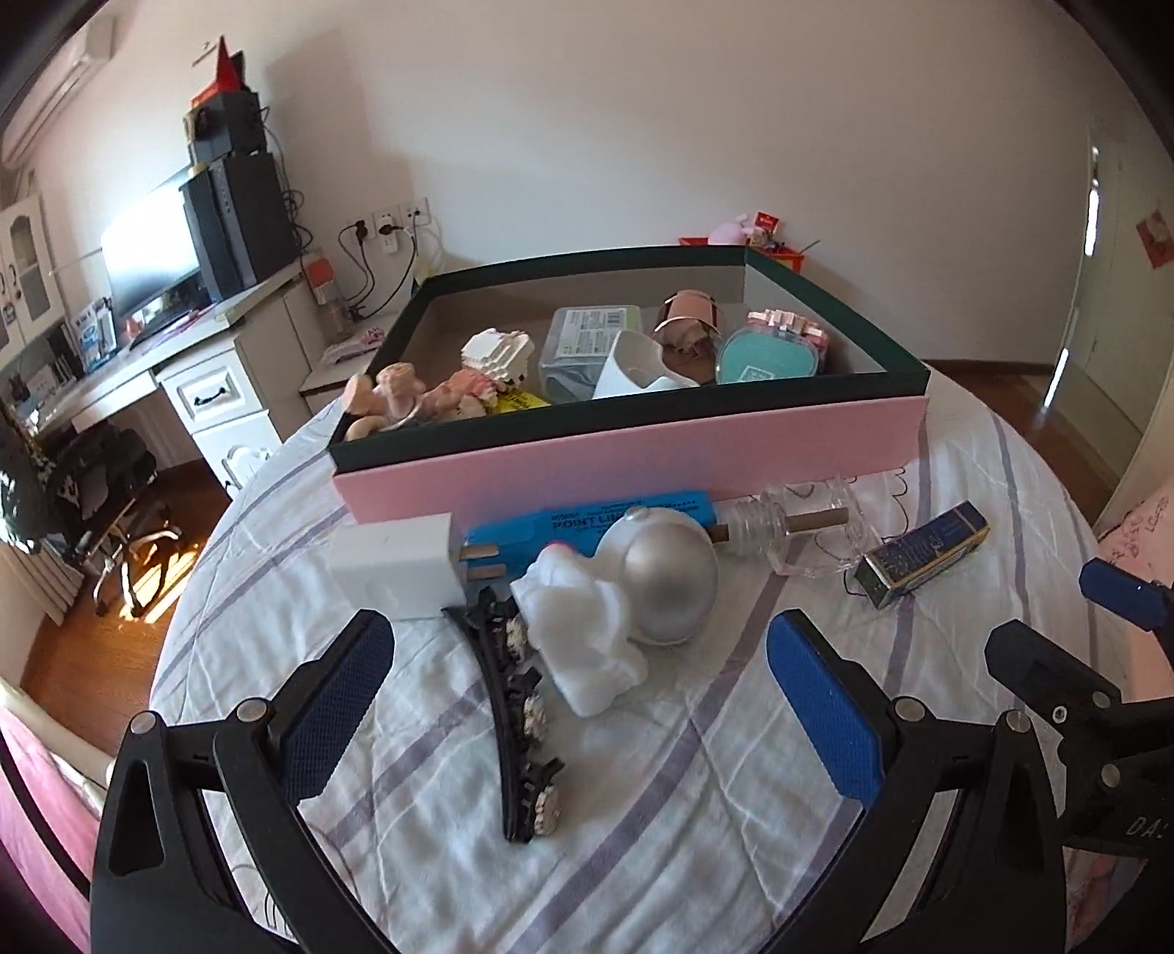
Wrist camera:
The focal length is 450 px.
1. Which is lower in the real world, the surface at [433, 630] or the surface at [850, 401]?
surface at [433, 630]
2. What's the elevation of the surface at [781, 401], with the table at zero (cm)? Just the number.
4.7
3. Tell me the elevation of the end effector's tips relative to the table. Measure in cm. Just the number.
3.0
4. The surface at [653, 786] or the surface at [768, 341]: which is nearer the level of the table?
surface at [653, 786]
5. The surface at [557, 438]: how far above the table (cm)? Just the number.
4.2
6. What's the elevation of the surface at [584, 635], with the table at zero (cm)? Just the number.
3.3
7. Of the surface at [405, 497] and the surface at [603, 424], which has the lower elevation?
surface at [405, 497]
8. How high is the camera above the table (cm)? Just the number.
14.3
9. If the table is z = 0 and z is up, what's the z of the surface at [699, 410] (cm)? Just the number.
4.6
